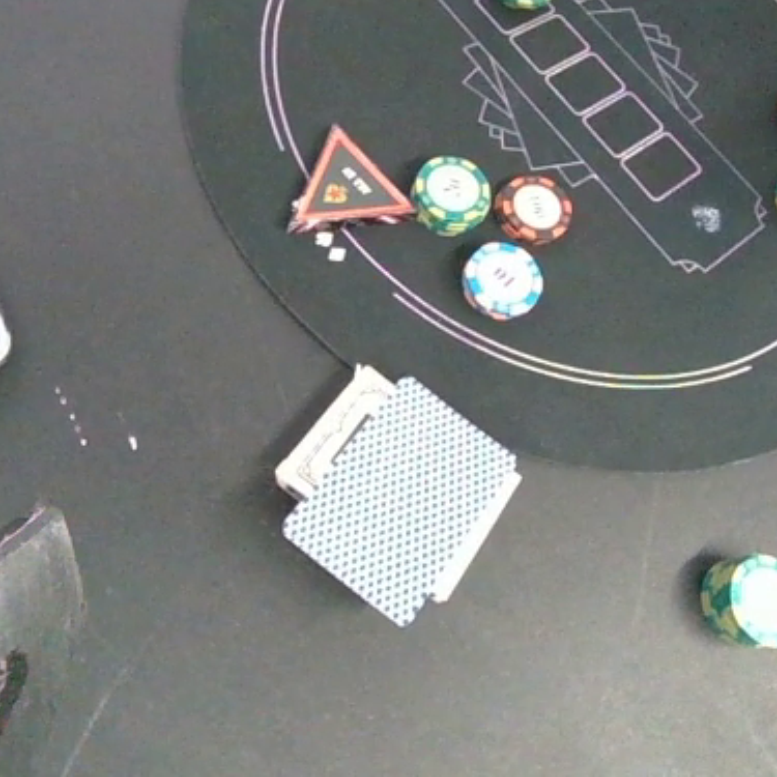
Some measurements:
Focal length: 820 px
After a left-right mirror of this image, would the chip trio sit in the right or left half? left
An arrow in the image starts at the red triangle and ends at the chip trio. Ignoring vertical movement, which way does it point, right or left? right
